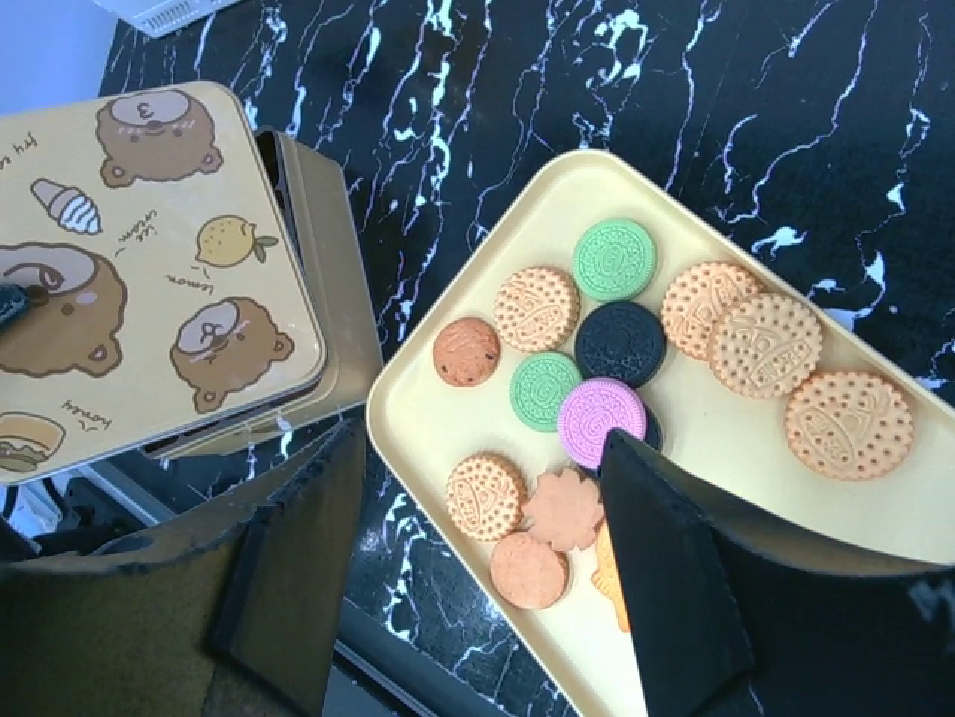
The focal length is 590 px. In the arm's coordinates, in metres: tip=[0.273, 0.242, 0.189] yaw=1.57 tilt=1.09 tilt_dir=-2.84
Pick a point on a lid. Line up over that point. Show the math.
Lid: at (170, 321)
Spot straight below the gripper: (645, 442)
Error right in the picture ≈ -0.212 m
Error up in the picture ≈ 0.064 m
Picture right, in the arm's axes = (cos(yaw), sin(yaw)) = (cos(1.57), sin(1.57)) = (0.001, 1.000)
Picture up, in the arm's axes = (-sin(yaw), cos(yaw)) = (-1.000, 0.001)
Move = error right × picture right + error up × picture up = -0.212 × (0.001, 1.000) + 0.064 × (-1.000, 0.001) = (-0.064, -0.212) m
Target = tip + move = (0.273, 0.242) + (-0.064, -0.212) = (0.209, 0.030) m
Distance to move = √((-0.064)² + (-0.212)²) = 0.221 m
Already lined up (within 0.02 m)? 0.221 ≥ 0.02, so no
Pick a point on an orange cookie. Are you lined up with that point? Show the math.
Orange cookie: at (851, 429)
Spot straight below the gripper: (645, 442)
Error right in the picture ≈ 0.090 m
Error up in the picture ≈ 0.005 m
Picture right, in the arm's axes = (cos(yaw), sin(yaw)) = (cos(1.57), sin(1.57)) = (0.001, 1.000)
Picture up, in the arm's axes = (-sin(yaw), cos(yaw)) = (-1.000, 0.001)
Move = error right × picture right + error up × picture up = 0.090 × (0.001, 1.000) + 0.005 × (-1.000, 0.001) = (-0.005, 0.090) m
Target = tip + move = (0.273, 0.242) + (-0.005, 0.090) = (0.268, 0.332) m
Distance to move = √((-0.005)² + 0.090²) = 0.090 m
Lined up (within 0.02 m)? 0.090 ≥ 0.02, so no
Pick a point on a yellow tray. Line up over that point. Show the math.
Yellow tray: at (426, 424)
Spot straight below the gripper: (645, 442)
Error right in the picture ≈ -0.133 m
Error up in the picture ≈ 0.012 m
Picture right, in the arm's axes = (cos(yaw), sin(yaw)) = (cos(1.57), sin(1.57)) = (0.001, 1.000)
Picture up, in the arm's axes = (-sin(yaw), cos(yaw)) = (-1.000, 0.001)
Move = error right × picture right + error up × picture up = -0.133 × (0.001, 1.000) + 0.012 × (-1.000, 0.001) = (-0.012, -0.133) m
Target = tip + move = (0.273, 0.242) + (-0.012, -0.133) = (0.261, 0.109) m
Distance to move = √((-0.012)² + (-0.133)²) = 0.134 m
Already lined up (within 0.02 m)? 0.134 ≥ 0.02, so no
